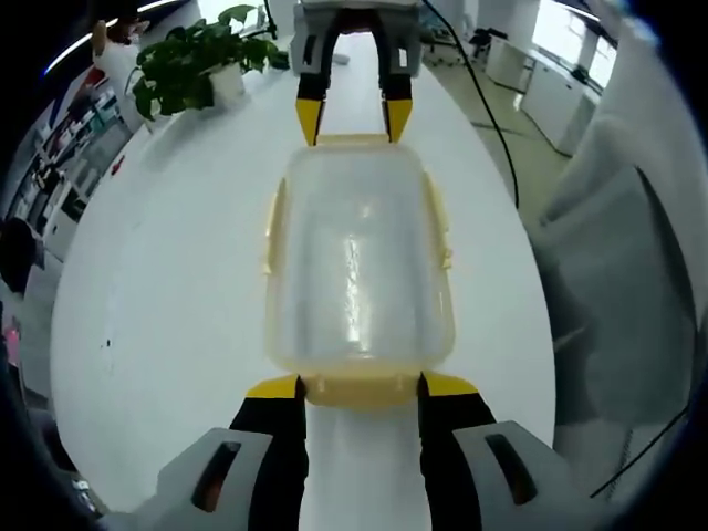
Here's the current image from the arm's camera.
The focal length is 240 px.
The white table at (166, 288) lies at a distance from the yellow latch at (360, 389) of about 270 mm.
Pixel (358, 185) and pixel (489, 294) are 177 mm apart.
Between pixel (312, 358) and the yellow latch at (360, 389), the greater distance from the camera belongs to pixel (312, 358).
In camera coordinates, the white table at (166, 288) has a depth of 222 mm.
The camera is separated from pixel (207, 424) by 158 mm.
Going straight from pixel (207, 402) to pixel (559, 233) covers 420 mm.
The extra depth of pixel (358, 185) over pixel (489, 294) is 37 mm.
